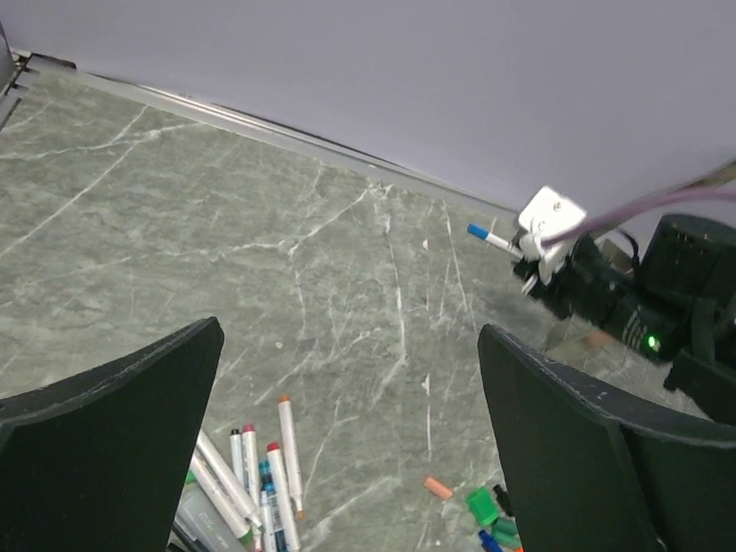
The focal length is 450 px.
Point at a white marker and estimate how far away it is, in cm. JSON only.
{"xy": [284, 403], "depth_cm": 44.4}
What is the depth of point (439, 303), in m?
0.585
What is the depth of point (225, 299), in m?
0.477
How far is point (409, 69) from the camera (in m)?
0.535
